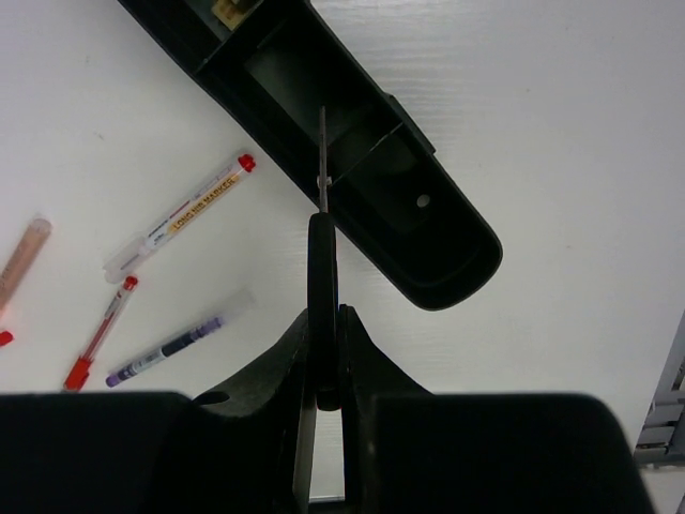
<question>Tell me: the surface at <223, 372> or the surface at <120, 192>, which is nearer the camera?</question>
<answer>The surface at <120, 192> is closest.</answer>
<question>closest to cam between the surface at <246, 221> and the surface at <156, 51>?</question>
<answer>That would be the surface at <156, 51>.</answer>
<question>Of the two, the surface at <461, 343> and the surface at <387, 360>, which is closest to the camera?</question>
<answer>The surface at <387, 360> is nearer.</answer>
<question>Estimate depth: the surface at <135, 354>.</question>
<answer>Estimated at 0.33 m.</answer>
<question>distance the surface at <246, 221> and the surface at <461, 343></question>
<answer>They're about 0.20 m apart.</answer>
